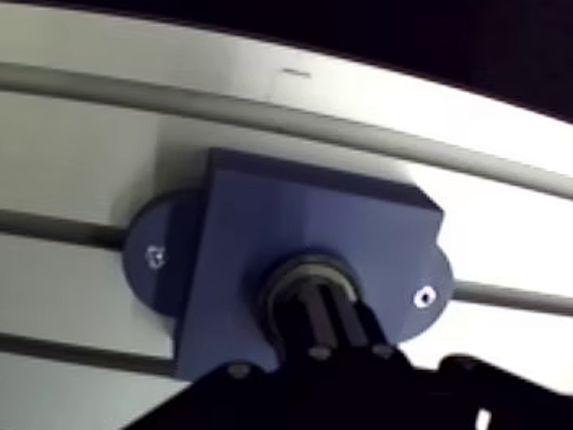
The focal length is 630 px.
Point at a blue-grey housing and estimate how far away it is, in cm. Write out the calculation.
Position in the image: (241, 254)
Edges: (126, 278), (440, 225)
Size in pixels = √((440 - 126)² + (278 - 225)²) = 318 px
Physical size ≈ 10.5 cm
Distance = focal length × physical size / size in pixels = 630 × 10.5 / 318 = 20.8 cm
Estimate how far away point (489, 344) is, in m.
0.242
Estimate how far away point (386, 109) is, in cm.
19.9
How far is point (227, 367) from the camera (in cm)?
13.3
